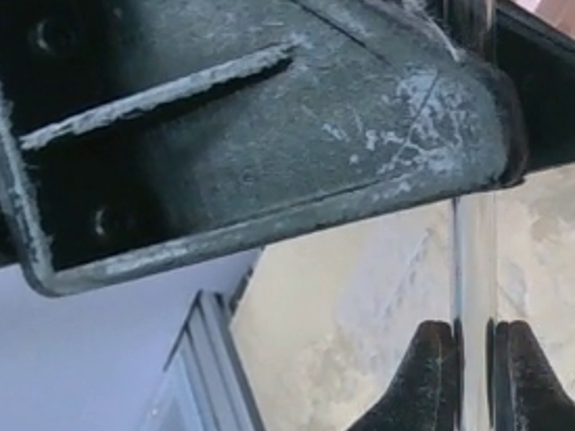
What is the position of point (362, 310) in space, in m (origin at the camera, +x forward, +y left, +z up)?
(0.622, -0.053, -0.065)

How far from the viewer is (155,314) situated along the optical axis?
884 mm

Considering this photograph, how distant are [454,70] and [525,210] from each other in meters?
0.398

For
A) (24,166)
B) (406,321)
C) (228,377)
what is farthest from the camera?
(228,377)

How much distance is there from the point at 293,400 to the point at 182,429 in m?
0.199

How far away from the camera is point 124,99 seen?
141 mm

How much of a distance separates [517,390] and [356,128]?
39 millimetres

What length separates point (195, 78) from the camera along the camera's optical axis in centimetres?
13.4

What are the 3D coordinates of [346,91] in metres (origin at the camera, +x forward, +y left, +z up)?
(0.117, -0.008, 0.016)

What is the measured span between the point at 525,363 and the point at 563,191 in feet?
1.200

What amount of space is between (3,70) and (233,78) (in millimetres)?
38

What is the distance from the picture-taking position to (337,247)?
0.669m

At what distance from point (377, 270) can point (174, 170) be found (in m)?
0.476

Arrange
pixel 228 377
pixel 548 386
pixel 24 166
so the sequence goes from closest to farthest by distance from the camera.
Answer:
pixel 548 386 < pixel 24 166 < pixel 228 377

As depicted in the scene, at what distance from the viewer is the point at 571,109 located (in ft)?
0.376

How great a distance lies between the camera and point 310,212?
0.124 m

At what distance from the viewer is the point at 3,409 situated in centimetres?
88.5

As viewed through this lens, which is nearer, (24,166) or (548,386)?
(548,386)

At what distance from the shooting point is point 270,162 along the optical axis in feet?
0.424

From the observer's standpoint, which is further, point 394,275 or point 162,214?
point 394,275

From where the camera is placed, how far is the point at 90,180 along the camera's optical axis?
151 mm

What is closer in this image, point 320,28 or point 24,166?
point 320,28

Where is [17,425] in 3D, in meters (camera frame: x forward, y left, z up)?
(0.900, 0.241, -0.194)
